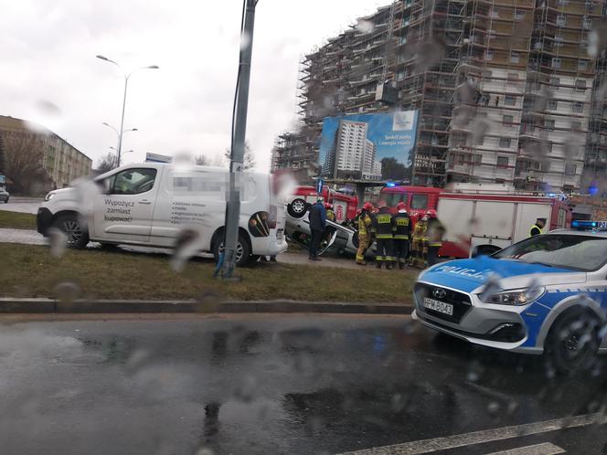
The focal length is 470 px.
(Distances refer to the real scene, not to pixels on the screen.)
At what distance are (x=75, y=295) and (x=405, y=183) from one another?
24.9 meters

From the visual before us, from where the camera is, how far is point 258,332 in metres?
5.50

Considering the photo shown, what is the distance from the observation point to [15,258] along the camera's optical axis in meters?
7.14

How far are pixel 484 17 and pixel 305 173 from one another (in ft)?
12.8

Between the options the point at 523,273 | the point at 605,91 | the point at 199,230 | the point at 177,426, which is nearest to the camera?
the point at 177,426

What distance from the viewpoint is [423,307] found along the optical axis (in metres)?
5.45

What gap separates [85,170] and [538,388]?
14.2ft

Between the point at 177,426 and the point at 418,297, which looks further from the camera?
the point at 418,297

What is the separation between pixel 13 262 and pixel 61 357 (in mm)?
3579

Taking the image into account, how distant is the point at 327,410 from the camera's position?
3.39m

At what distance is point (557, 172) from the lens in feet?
24.6

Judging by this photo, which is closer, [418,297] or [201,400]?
[201,400]

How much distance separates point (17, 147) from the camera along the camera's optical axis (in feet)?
11.3

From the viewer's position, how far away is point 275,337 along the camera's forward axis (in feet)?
17.5

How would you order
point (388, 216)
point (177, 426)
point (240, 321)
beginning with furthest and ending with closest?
point (388, 216) > point (240, 321) > point (177, 426)

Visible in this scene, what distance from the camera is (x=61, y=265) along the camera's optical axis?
718 centimetres

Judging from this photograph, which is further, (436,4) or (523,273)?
(436,4)

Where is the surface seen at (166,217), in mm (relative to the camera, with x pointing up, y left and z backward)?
(174, 2478, -8523)

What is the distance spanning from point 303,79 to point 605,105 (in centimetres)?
525

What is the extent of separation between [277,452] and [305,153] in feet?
19.0

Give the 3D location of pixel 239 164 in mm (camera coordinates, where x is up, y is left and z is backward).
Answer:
(949, 963, -7023)

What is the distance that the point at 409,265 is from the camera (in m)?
12.8

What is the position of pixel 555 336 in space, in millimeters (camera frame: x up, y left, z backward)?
(-1097, -2528, -4719)
